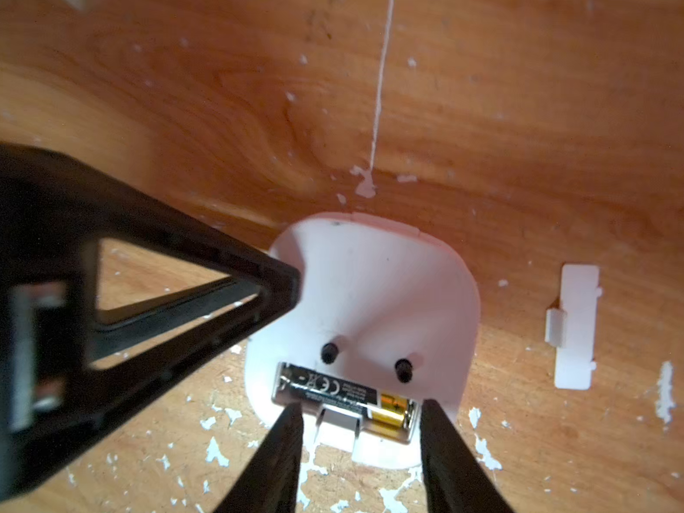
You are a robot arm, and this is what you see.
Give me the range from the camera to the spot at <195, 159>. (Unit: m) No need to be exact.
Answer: 0.17 m
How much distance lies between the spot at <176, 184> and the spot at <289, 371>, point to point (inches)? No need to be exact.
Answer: 5 in
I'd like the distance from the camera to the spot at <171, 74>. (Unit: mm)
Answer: 165 mm
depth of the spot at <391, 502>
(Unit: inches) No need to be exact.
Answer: 6 in
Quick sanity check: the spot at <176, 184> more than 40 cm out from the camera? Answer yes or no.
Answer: No
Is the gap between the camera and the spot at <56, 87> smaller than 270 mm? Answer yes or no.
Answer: Yes
